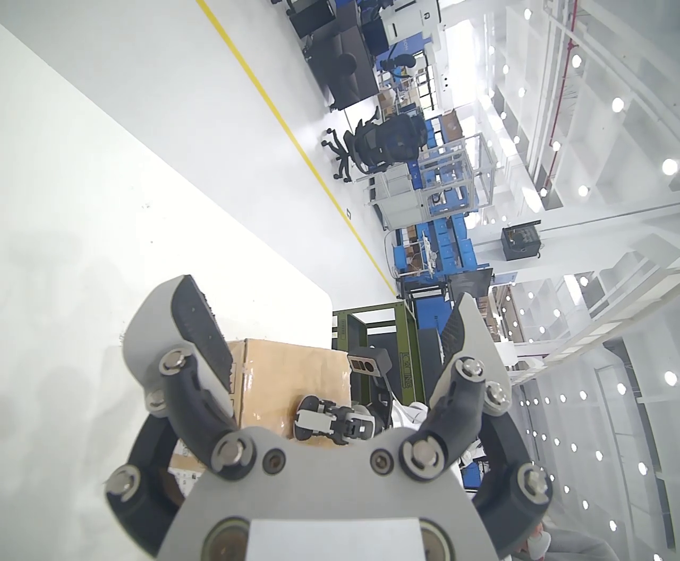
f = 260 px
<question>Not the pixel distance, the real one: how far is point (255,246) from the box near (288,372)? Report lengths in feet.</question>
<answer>1.1 ft</answer>
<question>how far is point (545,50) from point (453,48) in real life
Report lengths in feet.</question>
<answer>5.6 ft</answer>
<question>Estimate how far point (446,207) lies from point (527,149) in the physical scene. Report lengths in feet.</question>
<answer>8.2 ft</answer>
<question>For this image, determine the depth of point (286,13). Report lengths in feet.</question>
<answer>8.5 ft</answer>
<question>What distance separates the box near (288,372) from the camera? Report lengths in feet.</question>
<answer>1.1 ft</answer>
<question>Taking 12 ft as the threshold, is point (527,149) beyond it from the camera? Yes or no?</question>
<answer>yes</answer>
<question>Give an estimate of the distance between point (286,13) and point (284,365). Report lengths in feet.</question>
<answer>12.6 ft</answer>
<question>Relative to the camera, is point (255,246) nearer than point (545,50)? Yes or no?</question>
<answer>yes</answer>
